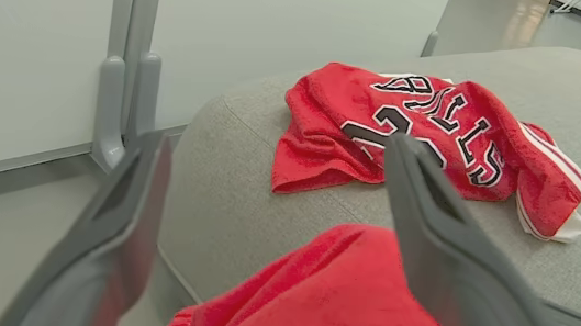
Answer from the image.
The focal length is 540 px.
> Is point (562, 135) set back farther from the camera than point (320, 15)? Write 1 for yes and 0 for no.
0
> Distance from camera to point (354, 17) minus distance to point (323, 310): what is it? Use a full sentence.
Along the optical axis, point (354, 17) lies beyond point (323, 310) by 1072 millimeters.
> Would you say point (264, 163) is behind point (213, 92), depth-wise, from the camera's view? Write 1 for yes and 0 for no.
0
